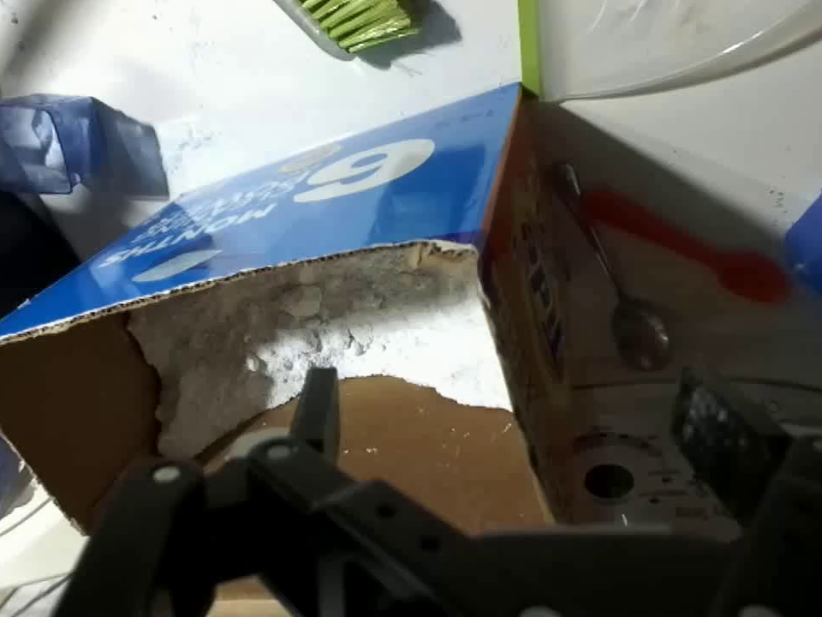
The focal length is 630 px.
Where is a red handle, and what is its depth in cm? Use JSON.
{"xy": [683, 244], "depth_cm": 45.1}
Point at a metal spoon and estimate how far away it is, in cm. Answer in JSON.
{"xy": [636, 329], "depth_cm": 48.4}
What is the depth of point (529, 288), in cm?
28.1
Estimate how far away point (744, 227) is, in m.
0.44
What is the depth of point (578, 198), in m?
0.45
